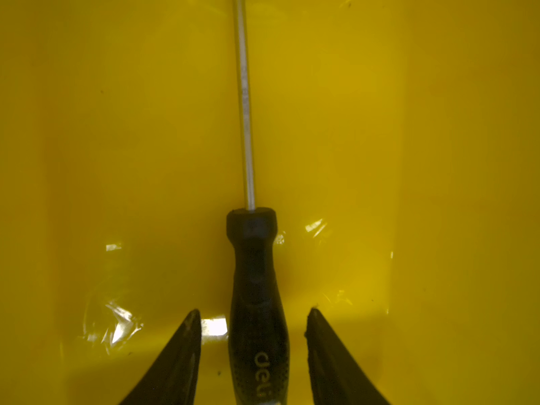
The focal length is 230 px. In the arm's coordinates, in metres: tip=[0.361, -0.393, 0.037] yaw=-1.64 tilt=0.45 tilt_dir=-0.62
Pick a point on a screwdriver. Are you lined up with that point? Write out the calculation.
Screwdriver: pixel (257, 342)
Spot straight below the gripper: (255, 327)
Offset right in the picture ~ 0.000 m
Offset up in the picture ~ -0.006 m
Picture right, in the arm's axes = (cos(yaw), sin(yaw)) = (cos(-1.64), sin(-1.64)) = (-0.069, -0.998)
Picture up, in the arm's axes = (-sin(yaw), cos(yaw)) = (0.998, -0.069)
Move = offset right * picture right + offset up * picture up = 0.000 * (-0.069, -0.998) + (-0.006) * (0.998, -0.069) = (-0.006, 0.000) m
Target = tip + move = (0.361, -0.393) + (-0.006, 0.000) = (0.355, -0.393) m
Length of the move = sqrt((-0.006)**2 + 0.000**2) = 0.006 m
Lined up (within 0.02 m)? 0.006 < 0.02, so yes
